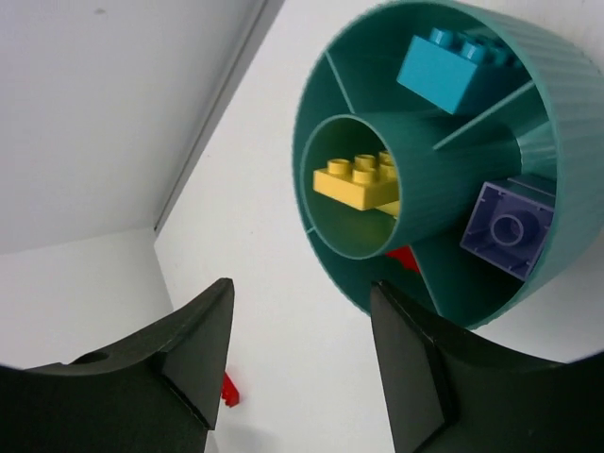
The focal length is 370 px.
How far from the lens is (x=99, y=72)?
0.432m

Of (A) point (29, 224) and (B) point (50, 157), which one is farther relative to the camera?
(A) point (29, 224)

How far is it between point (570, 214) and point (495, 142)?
6.3 centimetres

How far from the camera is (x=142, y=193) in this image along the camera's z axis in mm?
786

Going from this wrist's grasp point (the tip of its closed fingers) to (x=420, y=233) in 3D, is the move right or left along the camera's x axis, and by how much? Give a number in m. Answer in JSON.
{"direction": "right", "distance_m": 0.050}

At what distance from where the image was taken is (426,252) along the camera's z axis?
169 millimetres

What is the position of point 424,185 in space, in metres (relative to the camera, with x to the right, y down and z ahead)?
(0.044, -0.018, 0.143)

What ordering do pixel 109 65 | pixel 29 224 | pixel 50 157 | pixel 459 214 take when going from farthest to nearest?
pixel 29 224 > pixel 50 157 > pixel 109 65 > pixel 459 214

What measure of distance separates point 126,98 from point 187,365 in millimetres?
501

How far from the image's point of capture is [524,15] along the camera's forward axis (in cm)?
19.5

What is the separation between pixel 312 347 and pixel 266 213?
0.171 meters

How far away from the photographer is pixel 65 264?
93.1cm

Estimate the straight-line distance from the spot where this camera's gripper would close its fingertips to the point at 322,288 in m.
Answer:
0.251

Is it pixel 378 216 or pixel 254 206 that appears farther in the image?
pixel 254 206

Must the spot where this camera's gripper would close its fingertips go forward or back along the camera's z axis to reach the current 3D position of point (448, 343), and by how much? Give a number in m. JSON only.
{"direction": "back", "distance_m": 0.069}

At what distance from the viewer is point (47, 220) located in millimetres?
744

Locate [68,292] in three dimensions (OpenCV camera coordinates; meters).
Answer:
(-0.600, 0.152, 0.917)

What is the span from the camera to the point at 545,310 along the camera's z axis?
0.711ft

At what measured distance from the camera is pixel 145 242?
1032 millimetres

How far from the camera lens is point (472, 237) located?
0.166 meters

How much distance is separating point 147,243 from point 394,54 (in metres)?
0.985

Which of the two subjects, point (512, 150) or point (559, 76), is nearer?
point (559, 76)

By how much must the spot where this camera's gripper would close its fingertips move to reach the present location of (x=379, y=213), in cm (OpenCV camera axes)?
(4.2, -3.1, 5.5)

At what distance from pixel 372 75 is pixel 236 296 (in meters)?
0.466

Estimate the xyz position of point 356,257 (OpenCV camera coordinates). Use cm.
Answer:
(2.1, 1.1, 16.4)

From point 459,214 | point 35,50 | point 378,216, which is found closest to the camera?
point 459,214

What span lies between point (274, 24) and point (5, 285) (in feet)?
2.951
